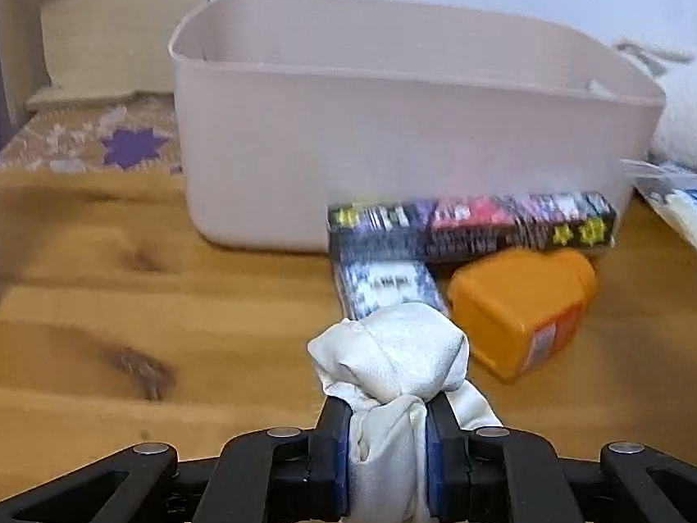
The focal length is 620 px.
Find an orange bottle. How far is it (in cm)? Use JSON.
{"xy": [515, 303], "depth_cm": 28.8}
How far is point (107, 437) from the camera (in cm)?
23.9
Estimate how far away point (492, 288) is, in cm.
29.6
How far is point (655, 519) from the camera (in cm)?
7.0
